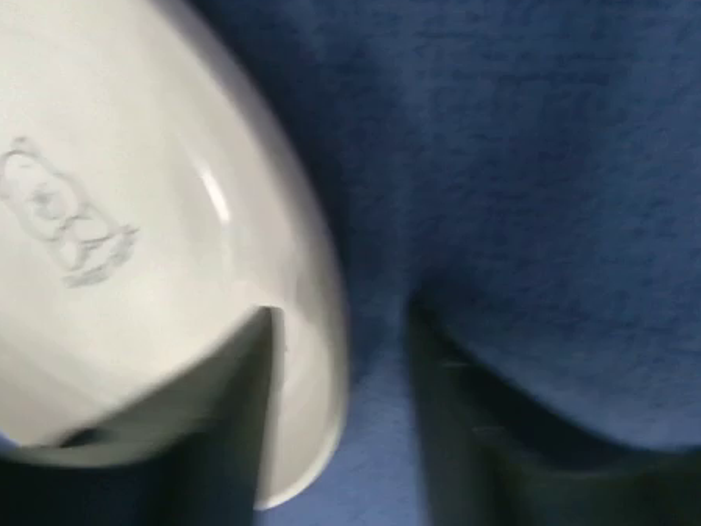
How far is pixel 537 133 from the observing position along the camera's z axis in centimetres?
10.5

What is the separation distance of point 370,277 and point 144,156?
60 mm

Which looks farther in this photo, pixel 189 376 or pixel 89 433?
pixel 189 376

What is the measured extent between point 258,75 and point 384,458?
116 mm

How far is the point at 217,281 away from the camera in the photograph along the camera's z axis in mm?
157

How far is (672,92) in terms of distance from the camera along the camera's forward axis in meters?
0.092

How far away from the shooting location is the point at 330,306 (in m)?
0.139

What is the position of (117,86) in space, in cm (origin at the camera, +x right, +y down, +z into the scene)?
(-5.0, -3.8, 13.1)

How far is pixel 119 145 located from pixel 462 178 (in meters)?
0.082

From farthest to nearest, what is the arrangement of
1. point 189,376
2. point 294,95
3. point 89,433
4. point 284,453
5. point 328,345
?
point 284,453 > point 328,345 > point 294,95 > point 189,376 > point 89,433

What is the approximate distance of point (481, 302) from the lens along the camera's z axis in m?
0.132

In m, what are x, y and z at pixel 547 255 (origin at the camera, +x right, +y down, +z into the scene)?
(0.038, -0.002, 0.119)

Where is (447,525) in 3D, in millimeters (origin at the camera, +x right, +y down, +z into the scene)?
(14, 38, 90)

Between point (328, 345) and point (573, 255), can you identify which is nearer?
point (573, 255)

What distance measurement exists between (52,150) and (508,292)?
11.8 cm

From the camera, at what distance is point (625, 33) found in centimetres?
9.0

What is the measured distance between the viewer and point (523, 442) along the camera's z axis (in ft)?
0.237

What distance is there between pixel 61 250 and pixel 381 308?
3.98 inches

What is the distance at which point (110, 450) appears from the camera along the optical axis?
0.217ft

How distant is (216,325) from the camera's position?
0.169m

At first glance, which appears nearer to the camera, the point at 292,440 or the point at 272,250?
the point at 272,250

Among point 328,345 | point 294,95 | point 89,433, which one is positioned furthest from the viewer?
point 328,345

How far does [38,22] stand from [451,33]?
0.296 ft
